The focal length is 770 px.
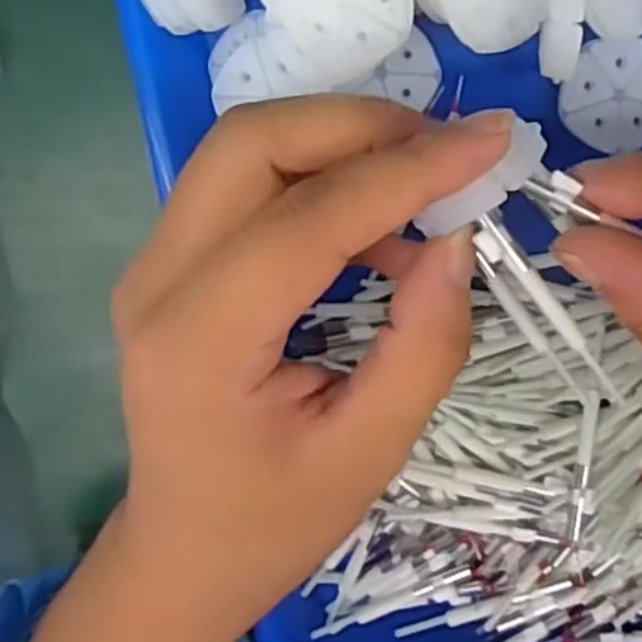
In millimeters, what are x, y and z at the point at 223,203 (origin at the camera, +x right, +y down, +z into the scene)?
(-22, -28, 181)

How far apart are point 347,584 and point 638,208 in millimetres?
185

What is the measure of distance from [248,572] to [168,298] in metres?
0.079

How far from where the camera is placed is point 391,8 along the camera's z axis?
21.2 cm

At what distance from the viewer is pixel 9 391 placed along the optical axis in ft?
1.053

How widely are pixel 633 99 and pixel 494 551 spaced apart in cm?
16.4

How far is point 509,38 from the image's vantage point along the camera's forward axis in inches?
8.81

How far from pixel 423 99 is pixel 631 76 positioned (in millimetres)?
71

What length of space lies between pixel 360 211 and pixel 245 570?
10.3 cm

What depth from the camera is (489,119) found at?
165 millimetres

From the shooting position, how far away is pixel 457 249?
18.2cm

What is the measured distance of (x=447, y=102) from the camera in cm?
25.5

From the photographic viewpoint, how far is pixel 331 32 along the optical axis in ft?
0.712

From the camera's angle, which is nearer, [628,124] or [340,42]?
[340,42]

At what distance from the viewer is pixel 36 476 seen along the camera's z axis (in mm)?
334

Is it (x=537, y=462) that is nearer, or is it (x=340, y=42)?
(x=340, y=42)

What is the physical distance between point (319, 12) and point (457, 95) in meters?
0.062

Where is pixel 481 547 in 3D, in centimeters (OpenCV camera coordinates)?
(5.8, 7.7, 28.2)

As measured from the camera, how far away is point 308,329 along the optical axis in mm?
217

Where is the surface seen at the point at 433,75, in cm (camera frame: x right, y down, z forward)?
(3.9, -8.4, 25.1)
